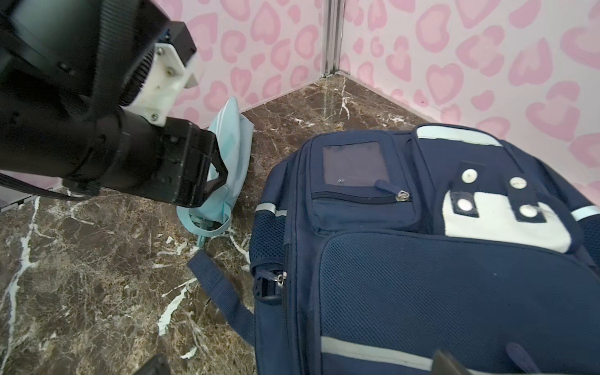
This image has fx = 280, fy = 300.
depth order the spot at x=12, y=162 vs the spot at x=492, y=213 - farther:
The spot at x=492, y=213.
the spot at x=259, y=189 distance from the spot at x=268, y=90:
13.2 in.
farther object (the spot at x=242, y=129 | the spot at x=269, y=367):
The spot at x=242, y=129.
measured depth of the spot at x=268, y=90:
26.6 in.
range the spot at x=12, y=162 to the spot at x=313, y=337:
7.5 in.
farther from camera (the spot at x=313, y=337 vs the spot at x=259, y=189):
The spot at x=259, y=189.
